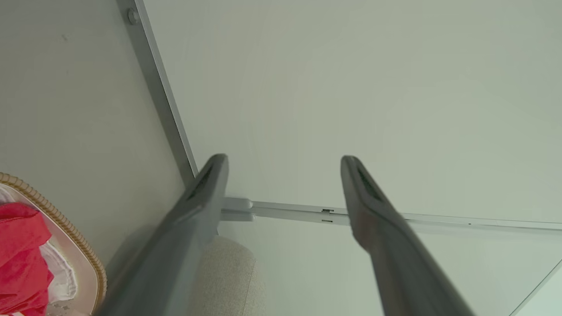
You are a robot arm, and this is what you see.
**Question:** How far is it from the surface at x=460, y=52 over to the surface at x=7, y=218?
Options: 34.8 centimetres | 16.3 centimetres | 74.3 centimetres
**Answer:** 74.3 centimetres

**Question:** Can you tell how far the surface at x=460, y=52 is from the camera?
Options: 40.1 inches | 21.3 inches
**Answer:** 21.3 inches

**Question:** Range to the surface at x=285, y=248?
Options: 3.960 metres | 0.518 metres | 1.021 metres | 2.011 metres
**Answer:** 1.021 metres

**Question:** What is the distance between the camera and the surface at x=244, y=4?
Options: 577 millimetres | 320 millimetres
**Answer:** 577 millimetres

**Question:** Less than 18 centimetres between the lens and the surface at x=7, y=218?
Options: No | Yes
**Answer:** No

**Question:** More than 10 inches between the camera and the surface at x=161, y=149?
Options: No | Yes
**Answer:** Yes

